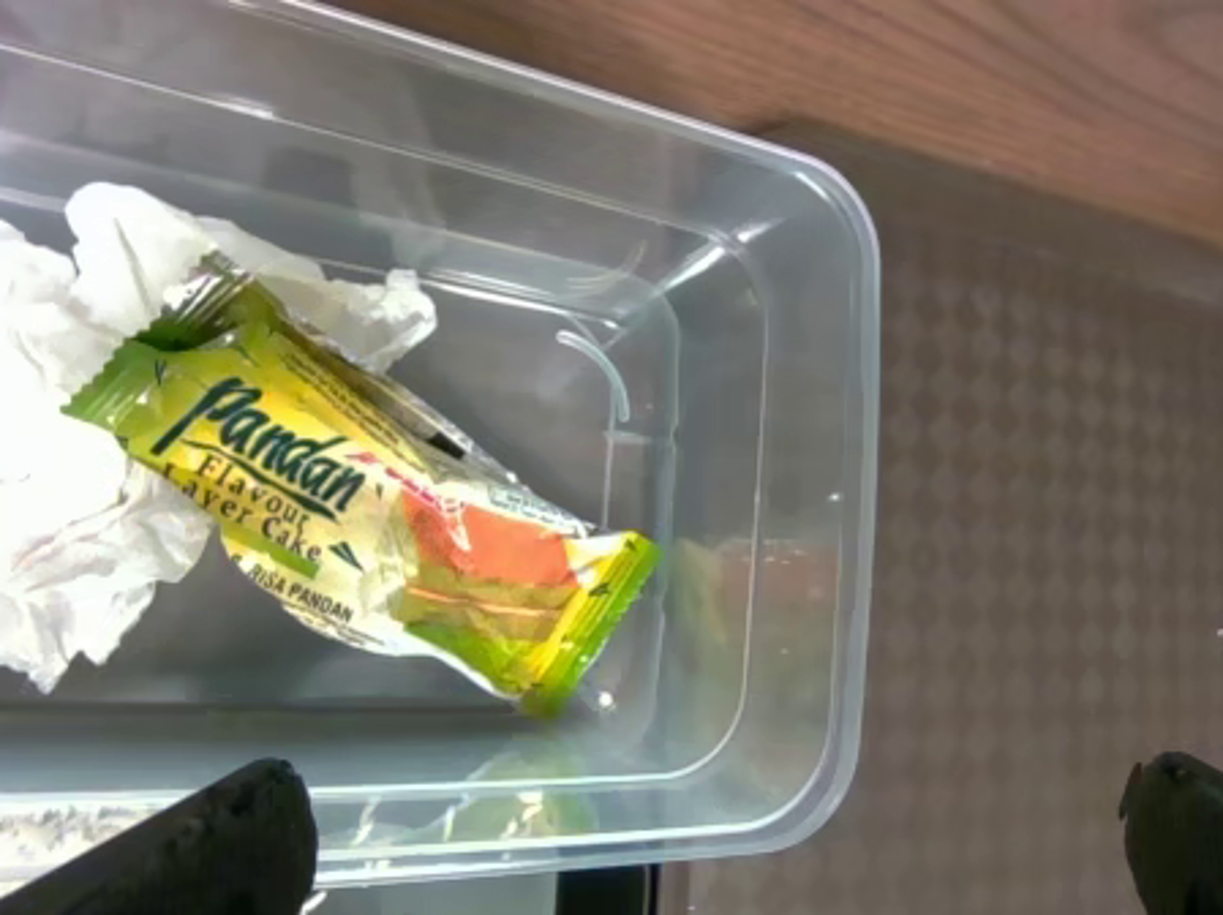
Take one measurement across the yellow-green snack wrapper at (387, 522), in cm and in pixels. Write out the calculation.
True size ≈ 12.7 cm
Edge pixels: (120, 346), (595, 659)
Size in the image = √((595 - 120)² + (659 - 346)²) = 569 px
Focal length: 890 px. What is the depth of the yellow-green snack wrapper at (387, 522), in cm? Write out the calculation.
Depth = focal length · true size / size in the image = 890 · 12.7 / 569 = 19.9 cm
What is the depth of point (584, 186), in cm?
18.0
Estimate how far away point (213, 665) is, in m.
0.208
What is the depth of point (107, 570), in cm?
18.1
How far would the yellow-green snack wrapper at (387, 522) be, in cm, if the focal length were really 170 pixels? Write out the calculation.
Depth = focal length · true size / size in the image = 170 · 12.7 / 569 = 3.8 cm
